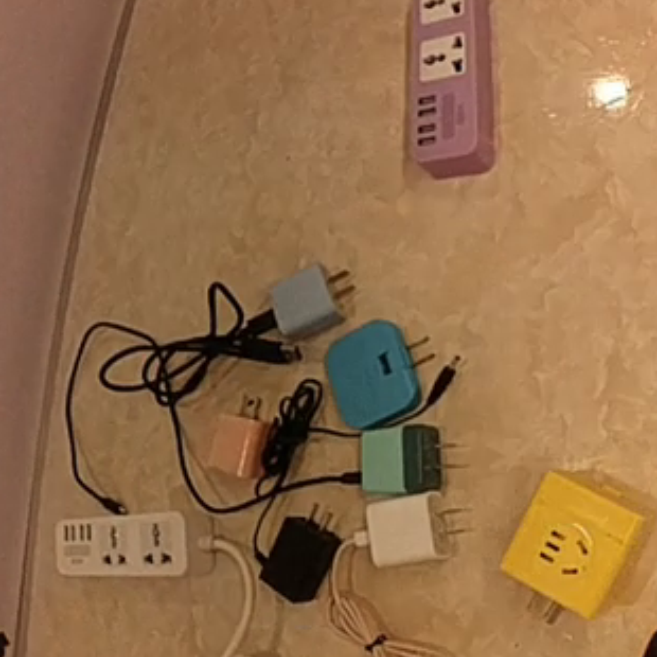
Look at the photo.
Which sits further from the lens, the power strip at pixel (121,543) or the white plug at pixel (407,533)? the power strip
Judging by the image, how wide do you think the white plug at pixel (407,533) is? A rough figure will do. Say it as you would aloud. thirty-nine millimetres
